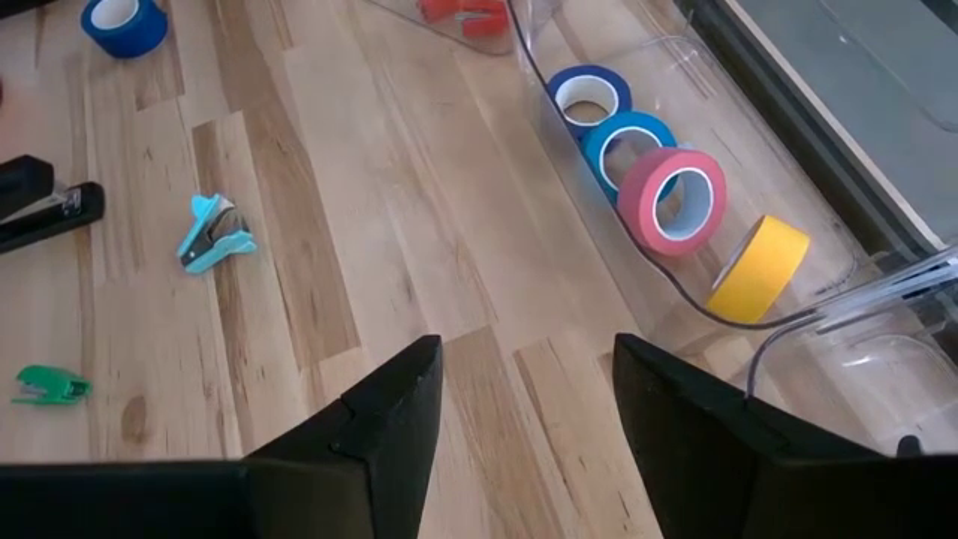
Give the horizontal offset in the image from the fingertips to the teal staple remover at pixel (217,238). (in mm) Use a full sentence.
The lateral move that lines the hand up with the teal staple remover at pixel (217,238) is 201mm left.

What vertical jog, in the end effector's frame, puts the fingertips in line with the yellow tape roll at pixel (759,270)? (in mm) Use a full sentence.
The gripper's vertical error to the yellow tape roll at pixel (759,270), expressed in its own frame, is 30mm down.

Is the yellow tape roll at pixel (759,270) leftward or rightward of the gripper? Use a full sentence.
To grasp the yellow tape roll at pixel (759,270), the jaws have to slide right.

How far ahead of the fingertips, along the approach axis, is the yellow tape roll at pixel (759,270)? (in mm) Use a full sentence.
For the fingertips to be even with the yellow tape roll at pixel (759,270), the arm must advance 134mm.

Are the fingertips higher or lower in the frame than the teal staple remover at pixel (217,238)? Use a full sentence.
In the frame, the fingertips appear lower than the teal staple remover at pixel (217,238).

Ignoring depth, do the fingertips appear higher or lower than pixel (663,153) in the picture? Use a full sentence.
In the picture, the fingertips appear lower than pixel (663,153).

